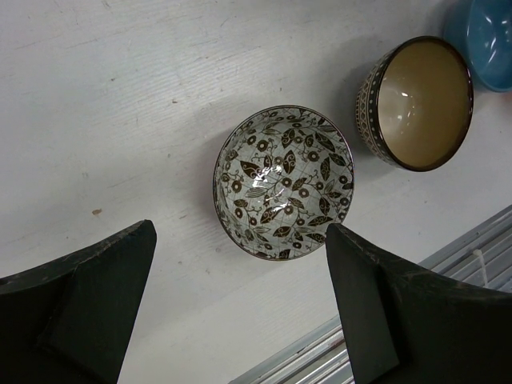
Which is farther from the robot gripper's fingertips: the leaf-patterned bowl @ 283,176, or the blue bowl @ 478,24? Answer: the blue bowl
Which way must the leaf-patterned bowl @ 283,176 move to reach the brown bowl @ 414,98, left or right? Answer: right
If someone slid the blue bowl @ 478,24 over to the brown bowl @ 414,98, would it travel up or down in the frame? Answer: down
